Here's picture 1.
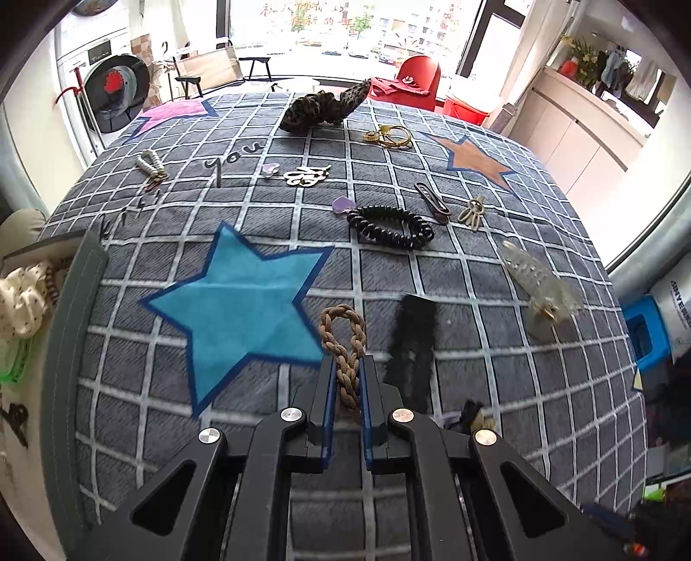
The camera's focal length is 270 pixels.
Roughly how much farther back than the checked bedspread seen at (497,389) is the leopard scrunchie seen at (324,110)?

about 4.0 inches

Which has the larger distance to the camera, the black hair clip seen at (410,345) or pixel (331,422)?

the black hair clip seen at (410,345)

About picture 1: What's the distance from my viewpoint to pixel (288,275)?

about 6.6 inches

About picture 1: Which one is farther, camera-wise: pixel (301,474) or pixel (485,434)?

pixel (301,474)

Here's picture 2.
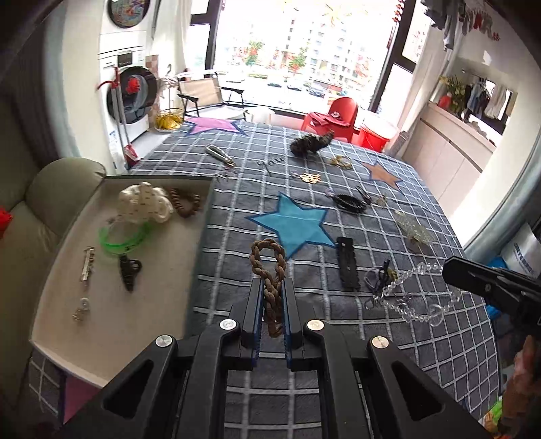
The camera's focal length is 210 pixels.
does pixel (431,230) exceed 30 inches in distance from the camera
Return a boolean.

false

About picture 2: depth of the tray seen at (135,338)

about 6.3 inches

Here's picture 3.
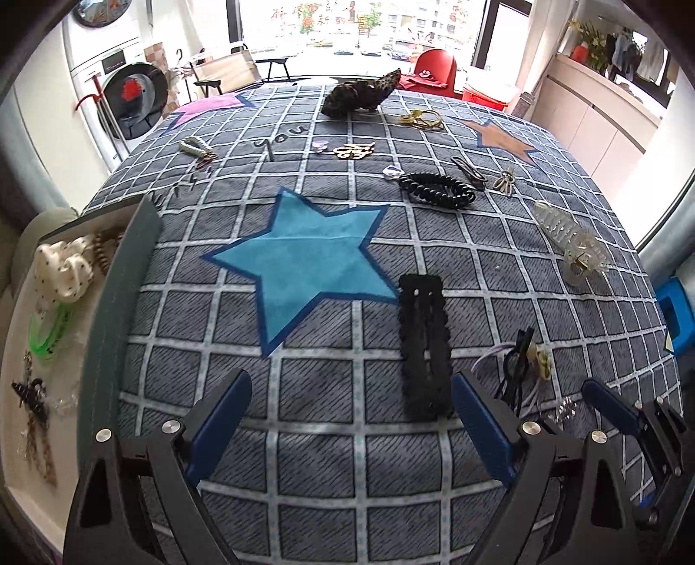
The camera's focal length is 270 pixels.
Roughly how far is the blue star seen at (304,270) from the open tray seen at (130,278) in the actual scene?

about 5.0 inches

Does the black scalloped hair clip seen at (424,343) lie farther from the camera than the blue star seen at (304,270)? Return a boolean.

false

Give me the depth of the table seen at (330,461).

about 4.4 inches

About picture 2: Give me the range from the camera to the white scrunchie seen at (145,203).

about 8.6 inches

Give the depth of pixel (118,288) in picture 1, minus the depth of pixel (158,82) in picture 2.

-42.8 inches

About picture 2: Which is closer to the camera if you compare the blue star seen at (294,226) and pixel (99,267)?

pixel (99,267)

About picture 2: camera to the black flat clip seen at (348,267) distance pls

about 10.4 inches

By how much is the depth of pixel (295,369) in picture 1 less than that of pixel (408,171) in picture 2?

16.6 inches

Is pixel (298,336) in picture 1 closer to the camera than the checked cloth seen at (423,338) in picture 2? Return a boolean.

true

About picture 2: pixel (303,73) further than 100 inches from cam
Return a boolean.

false

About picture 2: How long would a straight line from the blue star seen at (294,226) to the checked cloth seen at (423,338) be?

about 10.0 inches

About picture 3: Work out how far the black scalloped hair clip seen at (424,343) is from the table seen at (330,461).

about 3.1 inches

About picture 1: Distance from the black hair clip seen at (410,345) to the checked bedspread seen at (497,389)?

about 2.7 inches

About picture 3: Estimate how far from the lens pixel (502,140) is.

about 11.6 inches

